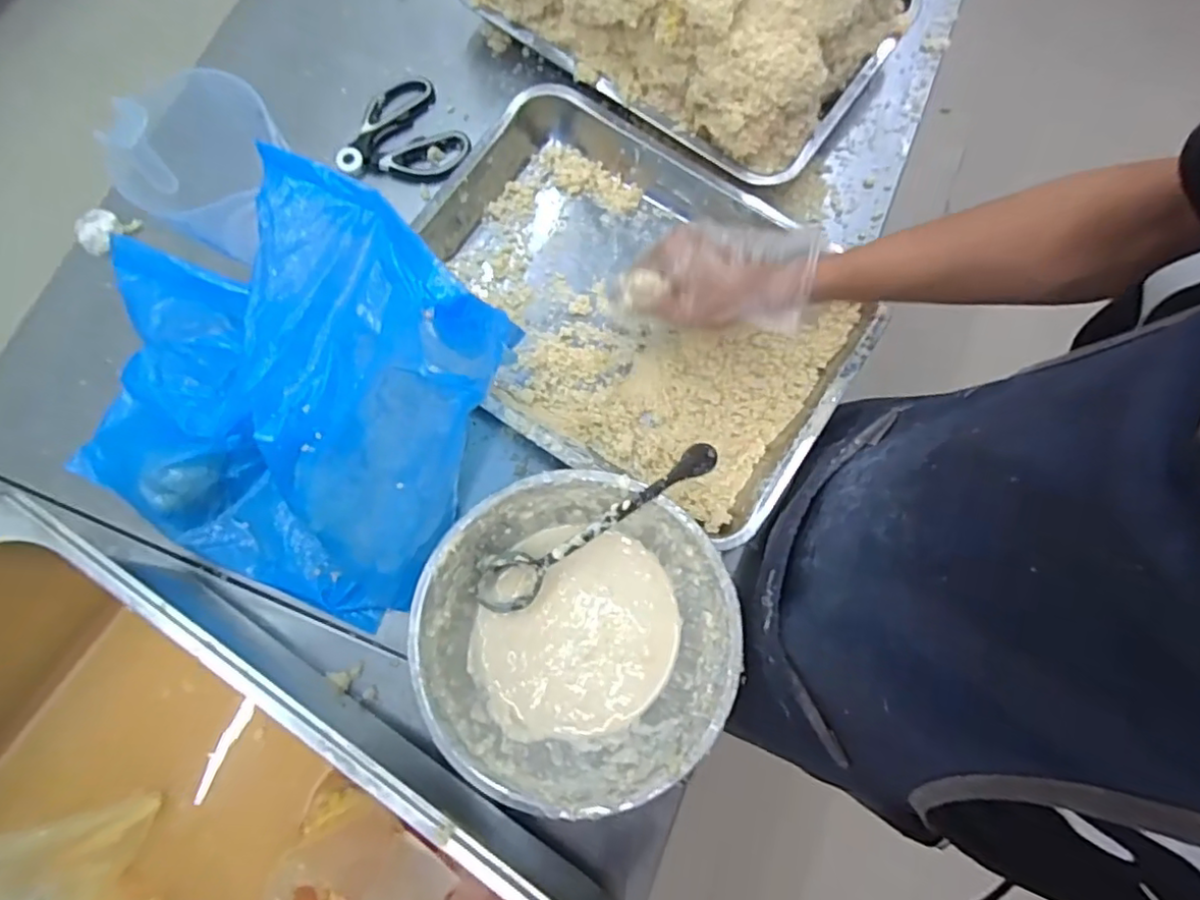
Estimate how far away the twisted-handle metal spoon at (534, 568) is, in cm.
47.1
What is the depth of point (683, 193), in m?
0.507
